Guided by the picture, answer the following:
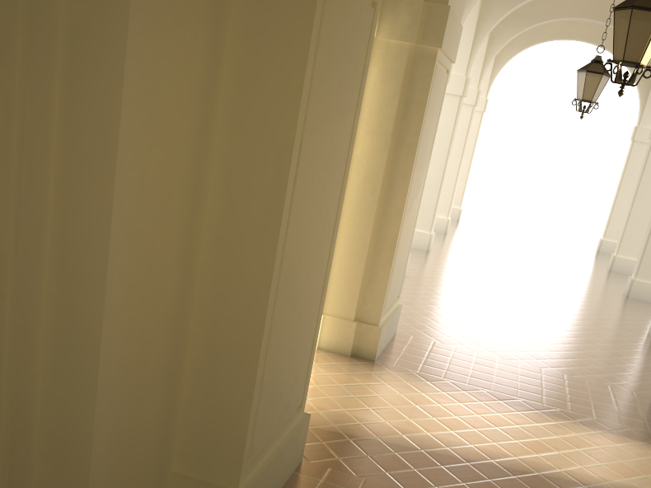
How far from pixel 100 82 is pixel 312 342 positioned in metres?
2.87

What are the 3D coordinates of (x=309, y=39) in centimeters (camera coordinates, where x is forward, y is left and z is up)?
(390, 8, 103)

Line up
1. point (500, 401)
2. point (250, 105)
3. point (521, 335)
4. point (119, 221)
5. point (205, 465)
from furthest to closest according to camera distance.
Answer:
1. point (521, 335)
2. point (500, 401)
3. point (205, 465)
4. point (250, 105)
5. point (119, 221)

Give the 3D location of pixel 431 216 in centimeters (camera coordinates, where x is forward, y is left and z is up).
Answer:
(1739, -251, 63)

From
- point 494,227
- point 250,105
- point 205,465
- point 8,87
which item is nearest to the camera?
point 8,87

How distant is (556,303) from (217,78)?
11562 mm

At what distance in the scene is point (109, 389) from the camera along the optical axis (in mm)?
3464

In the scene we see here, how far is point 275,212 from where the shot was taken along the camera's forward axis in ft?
13.3

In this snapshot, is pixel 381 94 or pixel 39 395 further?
pixel 381 94

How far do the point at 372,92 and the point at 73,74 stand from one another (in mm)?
5403

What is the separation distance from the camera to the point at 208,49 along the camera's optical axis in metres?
3.81

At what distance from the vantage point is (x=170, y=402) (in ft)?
13.8

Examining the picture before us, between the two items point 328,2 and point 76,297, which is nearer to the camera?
point 76,297

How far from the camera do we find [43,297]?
3.34m

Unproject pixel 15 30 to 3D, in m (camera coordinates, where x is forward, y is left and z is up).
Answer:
(2.95, 1.19, 0.81)

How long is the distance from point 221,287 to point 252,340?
0.36 meters

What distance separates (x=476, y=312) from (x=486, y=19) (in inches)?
294

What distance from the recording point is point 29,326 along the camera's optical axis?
327cm

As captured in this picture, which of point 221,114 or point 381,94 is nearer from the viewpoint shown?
point 221,114

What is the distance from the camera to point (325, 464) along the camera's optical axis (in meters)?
5.79

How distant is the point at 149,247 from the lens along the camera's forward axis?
3596 mm

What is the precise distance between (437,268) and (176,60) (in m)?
12.5

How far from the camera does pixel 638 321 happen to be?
1388 centimetres
